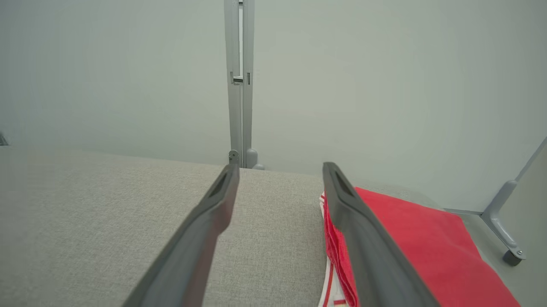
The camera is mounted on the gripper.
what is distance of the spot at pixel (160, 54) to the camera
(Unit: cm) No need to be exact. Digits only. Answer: 61
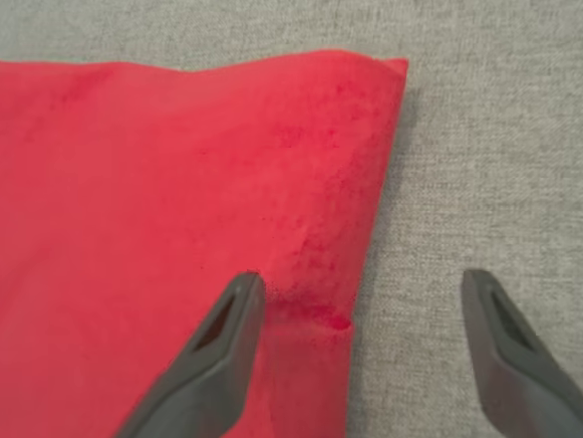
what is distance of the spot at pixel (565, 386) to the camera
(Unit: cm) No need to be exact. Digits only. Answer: 7
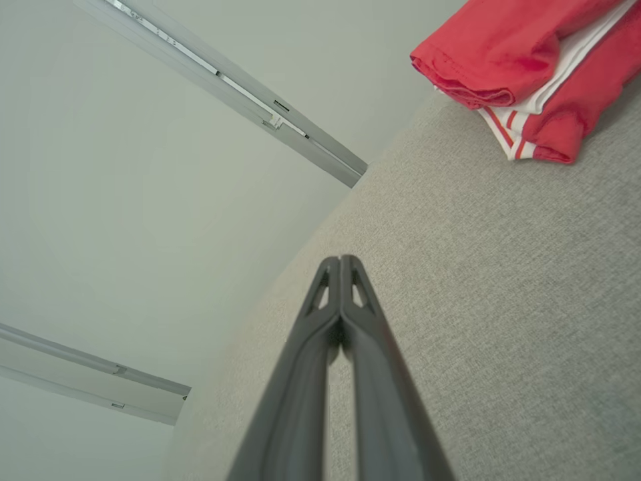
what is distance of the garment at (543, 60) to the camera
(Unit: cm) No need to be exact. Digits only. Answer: 18
